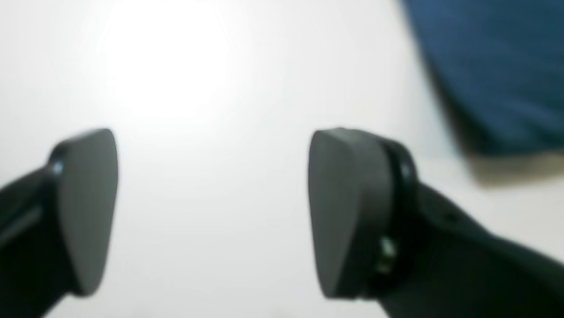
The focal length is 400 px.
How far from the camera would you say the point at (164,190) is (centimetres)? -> It's roughly 19.5 centimetres from the lens.
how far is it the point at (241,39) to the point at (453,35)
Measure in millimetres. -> They're about 123 millimetres apart.
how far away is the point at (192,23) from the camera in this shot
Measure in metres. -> Depth: 0.223 metres.
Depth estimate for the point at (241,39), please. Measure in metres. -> About 0.227 metres from the camera.
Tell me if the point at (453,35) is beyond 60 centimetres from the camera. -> nope
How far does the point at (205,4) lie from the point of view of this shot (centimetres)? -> I'd estimate 22.8 centimetres.
